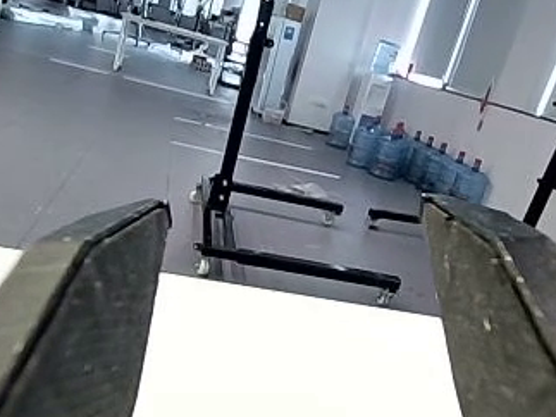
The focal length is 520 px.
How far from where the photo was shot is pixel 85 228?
7.8cm

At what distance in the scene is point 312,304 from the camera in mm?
481

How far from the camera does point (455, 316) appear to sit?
3.37 inches

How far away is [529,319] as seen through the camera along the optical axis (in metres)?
0.062

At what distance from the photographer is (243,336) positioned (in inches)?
15.96

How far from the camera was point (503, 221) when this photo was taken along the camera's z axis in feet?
0.256

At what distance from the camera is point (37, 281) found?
67 millimetres

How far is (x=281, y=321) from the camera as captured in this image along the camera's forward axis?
0.442 m

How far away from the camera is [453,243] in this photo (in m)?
0.084
